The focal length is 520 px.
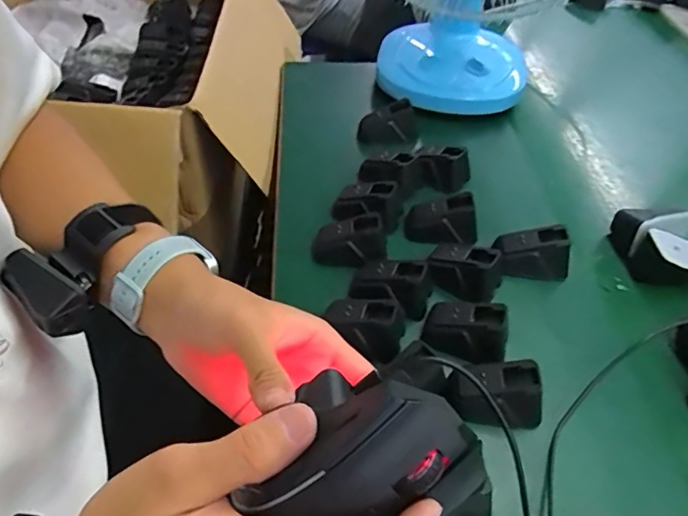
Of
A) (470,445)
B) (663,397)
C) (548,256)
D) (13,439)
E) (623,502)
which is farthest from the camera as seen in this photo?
(548,256)

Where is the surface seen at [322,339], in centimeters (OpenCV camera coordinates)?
(-1.3, 4.9, 30.8)

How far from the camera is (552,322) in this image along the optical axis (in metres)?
0.489

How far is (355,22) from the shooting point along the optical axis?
148.0 cm

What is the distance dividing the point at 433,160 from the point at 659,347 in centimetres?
28.1

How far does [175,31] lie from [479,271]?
1.971 feet

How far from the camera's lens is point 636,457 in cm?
38.4

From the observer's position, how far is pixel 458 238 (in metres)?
0.513

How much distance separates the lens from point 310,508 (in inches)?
7.57

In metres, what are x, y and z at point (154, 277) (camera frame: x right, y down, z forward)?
(-0.122, 0.012, 0.328)

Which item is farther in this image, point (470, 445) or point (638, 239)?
point (638, 239)

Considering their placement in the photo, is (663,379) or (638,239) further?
(638,239)

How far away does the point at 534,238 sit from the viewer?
0.491m

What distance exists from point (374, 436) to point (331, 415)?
26 millimetres

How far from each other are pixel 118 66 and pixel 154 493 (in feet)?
2.381

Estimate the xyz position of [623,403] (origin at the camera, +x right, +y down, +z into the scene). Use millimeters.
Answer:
(222, 116, 412)

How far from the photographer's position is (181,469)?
0.198m

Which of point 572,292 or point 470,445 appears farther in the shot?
point 572,292

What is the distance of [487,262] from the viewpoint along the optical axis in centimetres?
46.0

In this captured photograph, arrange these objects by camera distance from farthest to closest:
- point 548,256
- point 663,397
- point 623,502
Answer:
point 548,256
point 663,397
point 623,502

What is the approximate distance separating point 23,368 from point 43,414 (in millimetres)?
42

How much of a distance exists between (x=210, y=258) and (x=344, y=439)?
0.651 ft

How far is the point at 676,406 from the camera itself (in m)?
0.422
